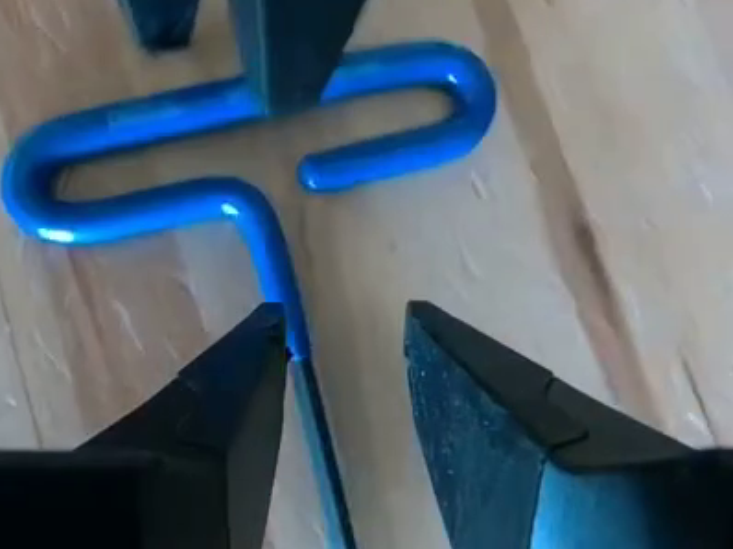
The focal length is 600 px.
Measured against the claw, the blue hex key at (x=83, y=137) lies left.
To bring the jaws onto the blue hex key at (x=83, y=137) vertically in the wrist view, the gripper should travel 0.03m up.
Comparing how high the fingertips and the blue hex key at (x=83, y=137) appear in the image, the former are lower.
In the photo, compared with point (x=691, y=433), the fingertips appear higher.
